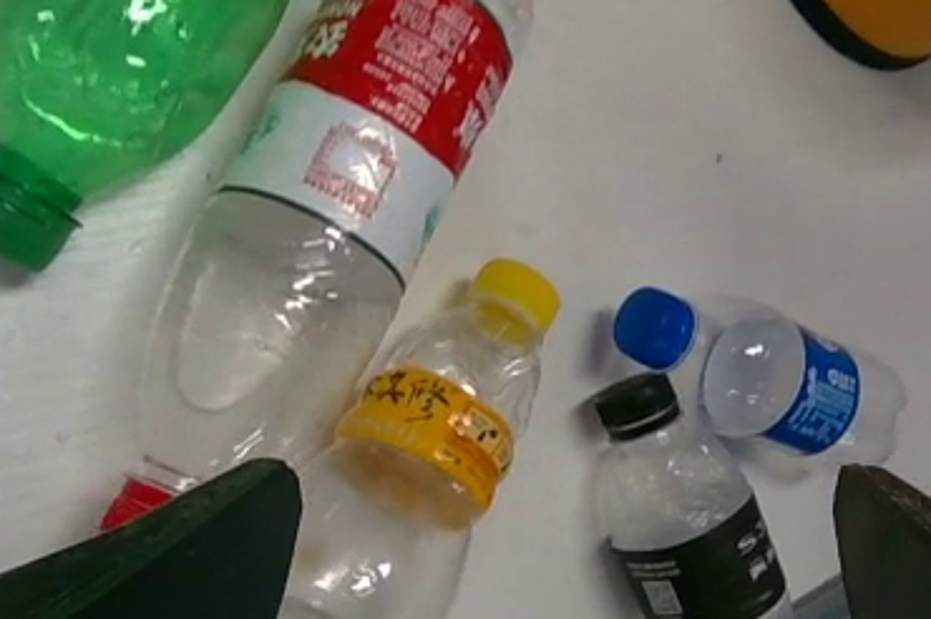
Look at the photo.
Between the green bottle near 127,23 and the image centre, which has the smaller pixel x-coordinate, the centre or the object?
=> the object
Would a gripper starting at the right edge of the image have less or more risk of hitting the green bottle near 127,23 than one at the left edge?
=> less
